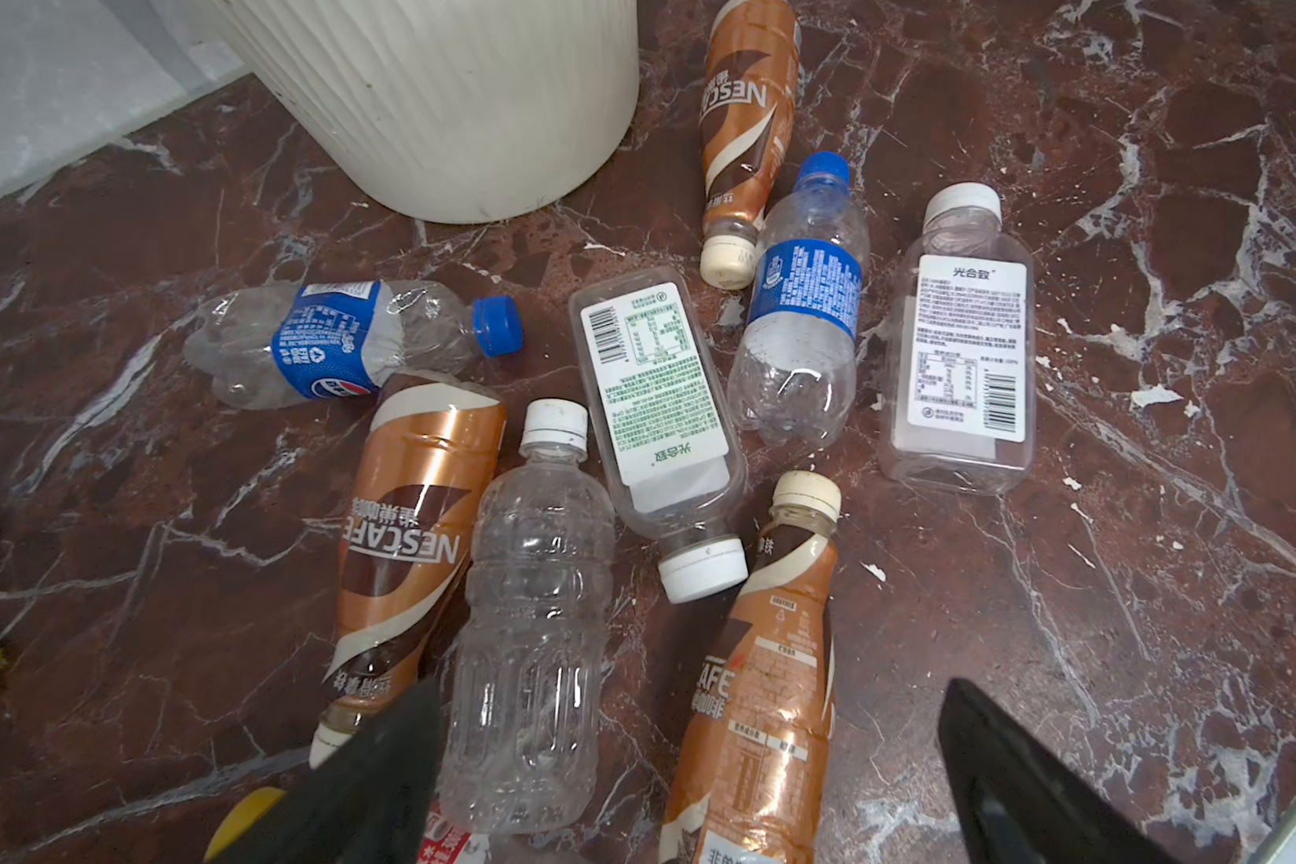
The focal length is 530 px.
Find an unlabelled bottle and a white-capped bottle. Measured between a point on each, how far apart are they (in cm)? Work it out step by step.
Unlabelled bottle: pixel (521, 742), depth ≈ 19.7 cm
White-capped bottle: pixel (961, 383), depth ≈ 26.0 cm
Gap across the image ≈ 23.4 cm
Depth gap = 26.0 − 19.7 = 6.3 cm
Total distance = √(gap across the image² + depth gap²) = √(23.4² + 6.3²) = 24.2 cm
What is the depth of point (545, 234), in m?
0.342
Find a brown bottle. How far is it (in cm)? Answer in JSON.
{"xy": [746, 792], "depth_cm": 18.9}
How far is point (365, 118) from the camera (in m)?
0.265
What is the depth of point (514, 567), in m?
0.219
